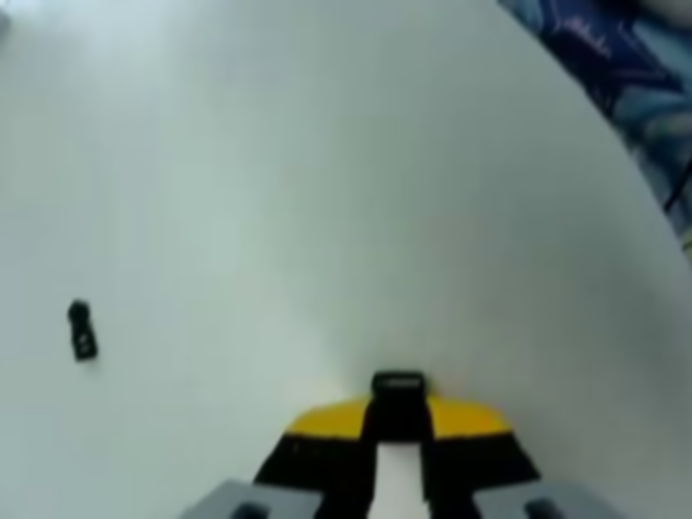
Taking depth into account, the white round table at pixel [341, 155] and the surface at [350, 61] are 49 millimeters apart.
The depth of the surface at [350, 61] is 144 millimeters.
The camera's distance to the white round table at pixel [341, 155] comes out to 140 millimeters.
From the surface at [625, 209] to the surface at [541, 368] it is 81 millimeters.
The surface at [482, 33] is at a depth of 135 millimeters.
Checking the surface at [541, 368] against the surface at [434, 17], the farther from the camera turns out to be the surface at [434, 17].
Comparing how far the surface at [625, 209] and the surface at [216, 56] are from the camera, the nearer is the surface at [625, 209].
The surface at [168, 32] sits 169 millimeters from the camera.
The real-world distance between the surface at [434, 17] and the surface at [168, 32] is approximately 167 millimeters.
